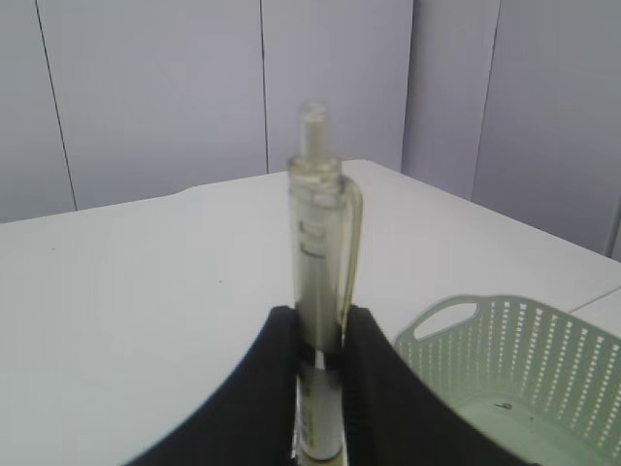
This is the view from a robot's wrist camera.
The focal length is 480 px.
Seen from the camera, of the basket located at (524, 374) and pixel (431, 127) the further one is pixel (431, 127).
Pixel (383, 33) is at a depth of 1.132 metres.
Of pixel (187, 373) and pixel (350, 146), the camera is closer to pixel (187, 373).
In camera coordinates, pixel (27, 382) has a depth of 0.418 metres.
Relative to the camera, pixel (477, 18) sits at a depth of 1.034 metres.
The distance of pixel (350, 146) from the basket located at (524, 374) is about 0.866 metres.
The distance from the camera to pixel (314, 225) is 0.095 metres.
